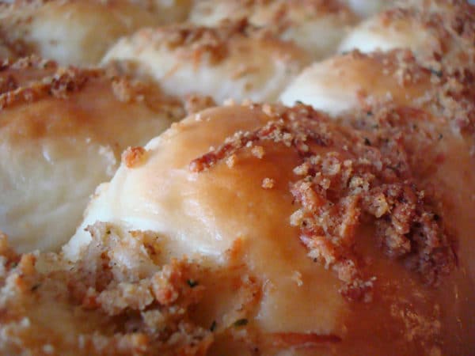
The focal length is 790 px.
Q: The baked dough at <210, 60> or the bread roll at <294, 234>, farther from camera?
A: the baked dough
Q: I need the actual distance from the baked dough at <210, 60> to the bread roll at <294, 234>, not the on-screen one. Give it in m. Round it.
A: 0.08 m
